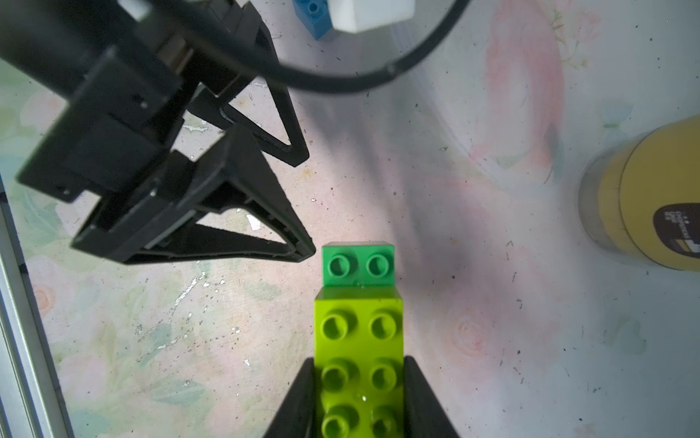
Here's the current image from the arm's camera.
[INFO] camera depth of the spot at (x=509, y=262) (cm): 25
[INFO] camera-to-spot at (x=160, y=395) distance (cm): 24
[INFO] the spot at (x=624, y=376)–the spot at (x=117, y=107) distance (cm): 42
[INFO] the spot at (x=624, y=376) rearward offset from the spot at (x=117, y=107) (cm): 18
[INFO] more distant of the spot at (x=134, y=301) / the spot at (x=267, y=183): spot at (x=134, y=301)
[INFO] the spot at (x=222, y=394) distance from lens (cm): 24
[INFO] the spot at (x=267, y=183) distance from the spot at (x=134, y=301) (cm): 25
